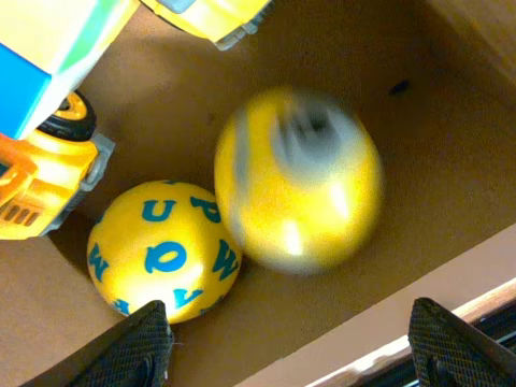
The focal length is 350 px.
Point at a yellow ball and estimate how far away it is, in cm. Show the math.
Position in the image: (165, 257)
Edges: (130, 189), (190, 318)
Apparent size = √((190 - 130)² + (318 - 189)²) = 142 px
Actual size ≈ 6.1 cm
Depth = focal length × actual size / apparent size = 350 × 6.1 / 142 = 15.0 cm
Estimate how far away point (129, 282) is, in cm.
13.6
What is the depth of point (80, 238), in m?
0.18
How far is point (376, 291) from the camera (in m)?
0.12
